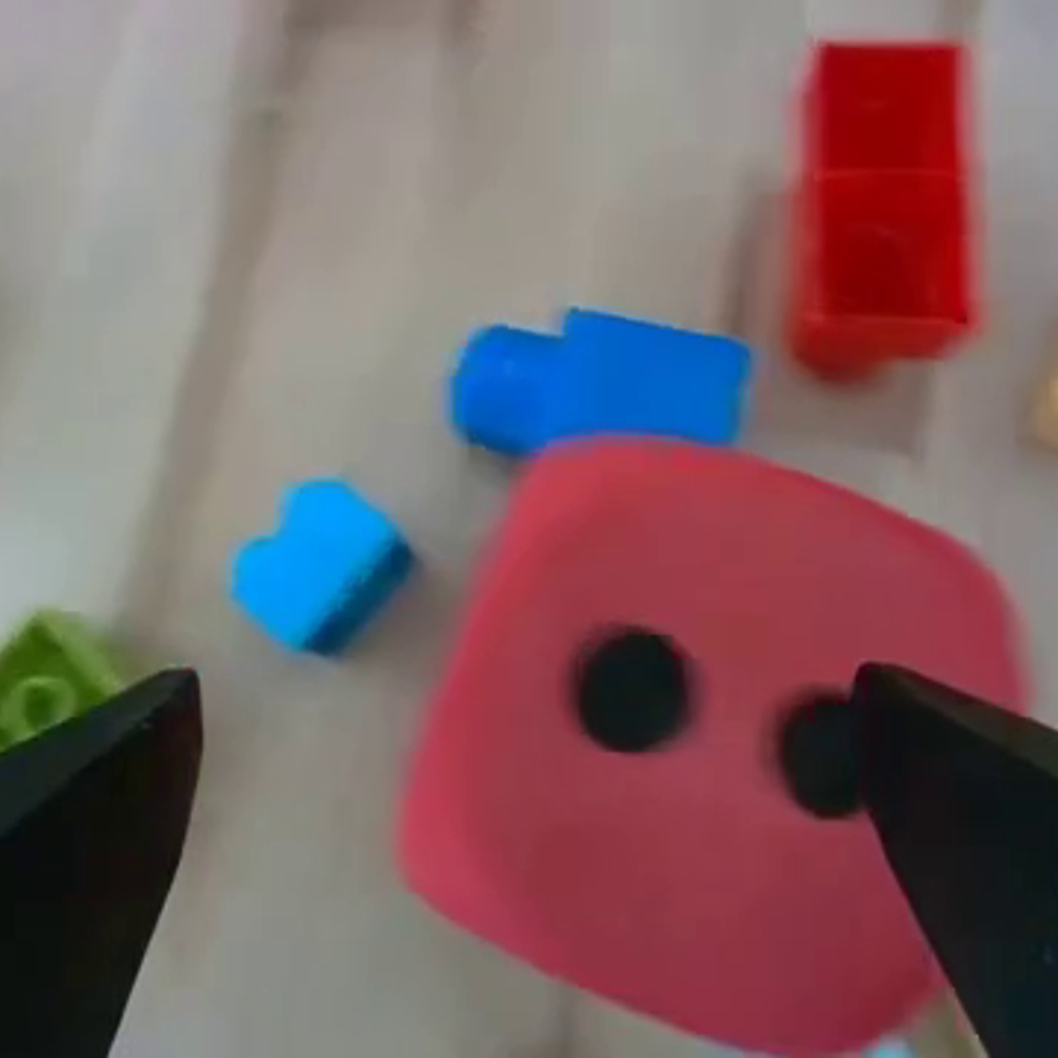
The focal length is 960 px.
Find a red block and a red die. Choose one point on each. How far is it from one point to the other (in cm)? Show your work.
Red block: pixel (886, 201), depth ~ 18.9 cm
Red die: pixel (700, 733), depth ~ 13.0 cm
Offset in the image plane ~ 10.8 cm
Depth offset = 18.9 - 13.0 = 5.9 cm
Total distance = sqrt(offset in the image plane**2 + depth offset**2) = sqrt(10.8**2 + 5.9**2) = 12.3 cm
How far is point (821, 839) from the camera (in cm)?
12.6
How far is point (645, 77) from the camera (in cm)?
24.0
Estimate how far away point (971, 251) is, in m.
0.183
